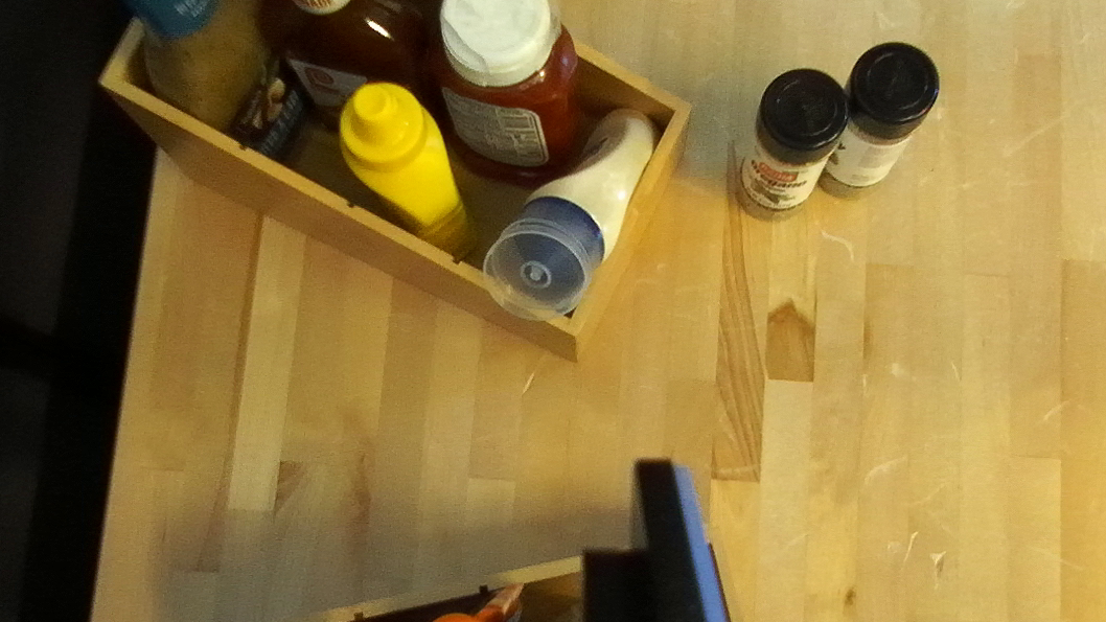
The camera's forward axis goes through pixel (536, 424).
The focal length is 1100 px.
Determine the vector, in cm, from the camera's origin to the black-capped spice jar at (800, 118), with components along x forward, y right, z up.
Answer: (55.5, 13.1, 15.5)
Taking the camera as the origin, where is the yellow bottle? Express it as x, y, z in cm along x forward, y right, z up.
Answer: (52.2, -6.9, 13.0)
